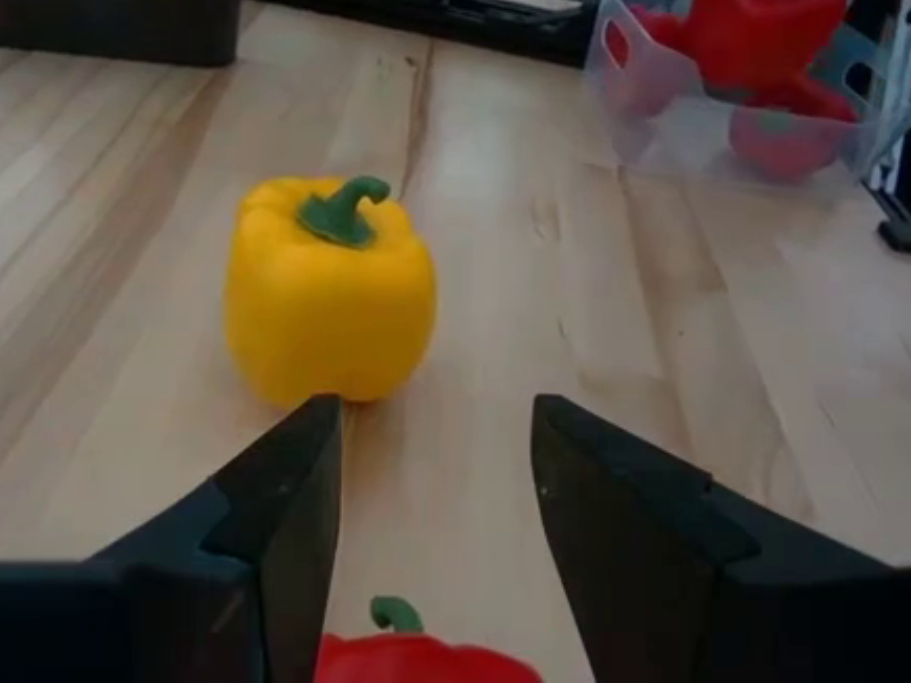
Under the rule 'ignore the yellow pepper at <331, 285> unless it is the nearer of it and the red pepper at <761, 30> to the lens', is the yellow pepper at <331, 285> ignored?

no

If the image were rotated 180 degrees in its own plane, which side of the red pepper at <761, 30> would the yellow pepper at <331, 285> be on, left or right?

right

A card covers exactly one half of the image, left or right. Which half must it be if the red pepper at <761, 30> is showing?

left

